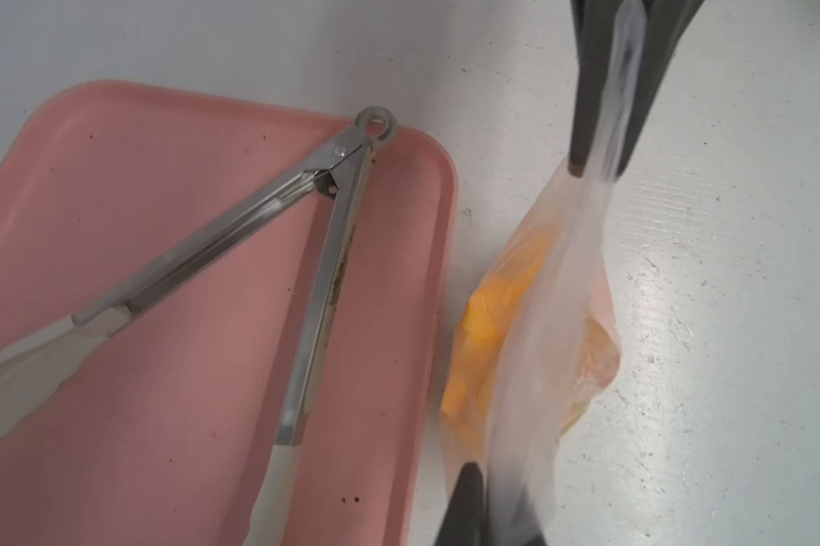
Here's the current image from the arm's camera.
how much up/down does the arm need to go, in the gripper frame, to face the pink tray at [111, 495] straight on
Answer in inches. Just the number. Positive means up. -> -3.2
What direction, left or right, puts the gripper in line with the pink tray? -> left
